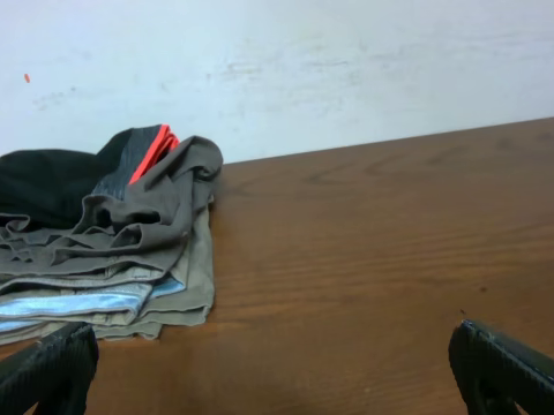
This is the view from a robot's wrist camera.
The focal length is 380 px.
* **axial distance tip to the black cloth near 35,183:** 30 cm
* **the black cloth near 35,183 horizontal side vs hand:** left
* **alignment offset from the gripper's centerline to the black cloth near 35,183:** 26 cm to the left / 8 cm down
